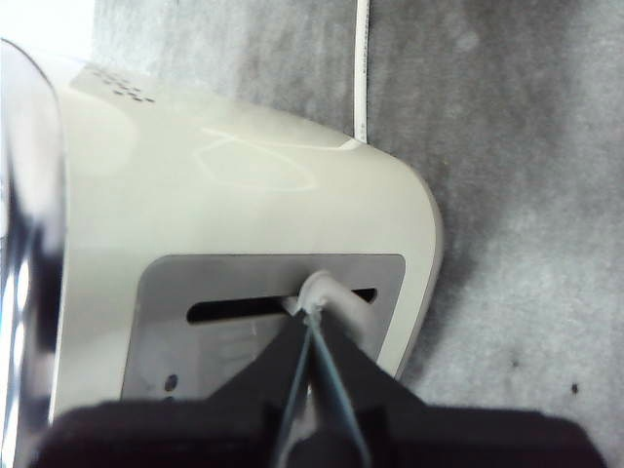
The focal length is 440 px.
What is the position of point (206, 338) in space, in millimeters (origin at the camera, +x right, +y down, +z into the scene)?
(-33, 31, 130)

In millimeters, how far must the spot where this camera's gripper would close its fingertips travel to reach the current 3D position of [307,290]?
11

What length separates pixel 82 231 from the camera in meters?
0.103

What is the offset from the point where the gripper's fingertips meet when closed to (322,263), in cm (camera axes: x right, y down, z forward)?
(0.1, -1.5, 1.6)

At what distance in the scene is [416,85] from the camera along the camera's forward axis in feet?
0.746

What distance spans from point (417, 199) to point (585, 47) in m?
0.085

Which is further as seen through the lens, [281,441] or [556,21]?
[556,21]

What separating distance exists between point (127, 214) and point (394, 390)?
75 mm

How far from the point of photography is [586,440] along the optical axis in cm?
5.6

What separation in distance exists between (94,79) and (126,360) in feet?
0.274

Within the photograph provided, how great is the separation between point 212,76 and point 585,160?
350 mm

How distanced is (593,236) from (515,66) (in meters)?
0.079

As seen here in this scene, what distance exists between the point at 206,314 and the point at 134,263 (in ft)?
0.101

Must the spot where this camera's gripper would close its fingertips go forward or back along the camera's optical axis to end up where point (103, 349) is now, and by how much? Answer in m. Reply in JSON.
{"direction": "back", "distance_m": 0.022}

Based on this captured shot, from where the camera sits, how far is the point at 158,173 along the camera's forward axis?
117mm

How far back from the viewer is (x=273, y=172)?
142 mm

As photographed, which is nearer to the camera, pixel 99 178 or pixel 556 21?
pixel 99 178

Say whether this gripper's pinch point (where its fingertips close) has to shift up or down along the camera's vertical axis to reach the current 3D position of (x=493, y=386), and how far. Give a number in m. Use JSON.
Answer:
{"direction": "down", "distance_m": 0.042}

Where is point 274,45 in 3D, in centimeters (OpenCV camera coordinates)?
(-3.4, -14.1, 33.1)

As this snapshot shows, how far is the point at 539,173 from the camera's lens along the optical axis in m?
0.181

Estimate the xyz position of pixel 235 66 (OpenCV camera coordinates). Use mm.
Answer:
(-73, -144, 383)

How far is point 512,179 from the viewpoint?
0.190 m

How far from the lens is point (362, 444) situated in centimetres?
7.0

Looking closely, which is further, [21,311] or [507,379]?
[507,379]

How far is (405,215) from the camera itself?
180 mm

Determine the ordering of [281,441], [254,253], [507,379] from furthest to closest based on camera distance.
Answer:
[507,379], [254,253], [281,441]

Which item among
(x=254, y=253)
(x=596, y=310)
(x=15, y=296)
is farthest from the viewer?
(x=596, y=310)
